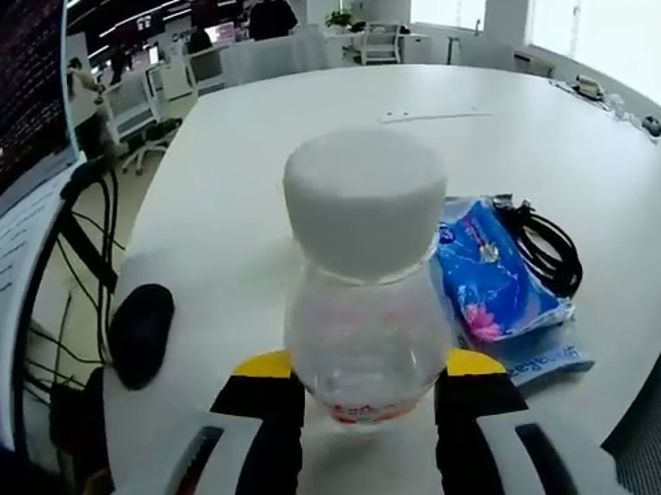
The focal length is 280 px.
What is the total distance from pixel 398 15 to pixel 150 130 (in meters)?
4.22

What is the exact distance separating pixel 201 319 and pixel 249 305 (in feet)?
0.16

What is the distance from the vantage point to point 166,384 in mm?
183

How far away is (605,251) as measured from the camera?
0.712 ft

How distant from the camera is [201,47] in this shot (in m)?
1.82

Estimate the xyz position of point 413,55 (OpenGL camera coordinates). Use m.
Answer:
(0.936, 2.338, -2.681)

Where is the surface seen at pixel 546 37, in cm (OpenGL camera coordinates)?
(198.6, 202.0, -144.5)

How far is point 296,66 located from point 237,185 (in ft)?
2.67

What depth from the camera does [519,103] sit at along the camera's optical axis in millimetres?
596

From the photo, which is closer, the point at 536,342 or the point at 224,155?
the point at 536,342

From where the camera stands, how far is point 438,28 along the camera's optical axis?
2719 mm

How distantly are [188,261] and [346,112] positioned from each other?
0.43 metres

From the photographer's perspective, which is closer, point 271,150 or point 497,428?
point 497,428

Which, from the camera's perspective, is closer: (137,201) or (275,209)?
(275,209)

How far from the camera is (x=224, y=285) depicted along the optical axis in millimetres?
250

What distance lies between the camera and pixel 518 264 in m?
0.19

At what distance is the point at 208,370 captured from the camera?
0.19 m

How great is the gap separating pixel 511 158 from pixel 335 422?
450 mm

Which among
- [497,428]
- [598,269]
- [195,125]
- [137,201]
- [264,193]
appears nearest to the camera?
[497,428]

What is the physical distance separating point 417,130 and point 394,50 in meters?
3.12

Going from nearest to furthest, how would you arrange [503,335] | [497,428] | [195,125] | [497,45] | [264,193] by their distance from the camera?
[497,428]
[503,335]
[264,193]
[195,125]
[497,45]

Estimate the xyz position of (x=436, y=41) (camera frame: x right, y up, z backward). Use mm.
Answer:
(1360, 2824, -2812)

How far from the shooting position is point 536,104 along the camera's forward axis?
607mm
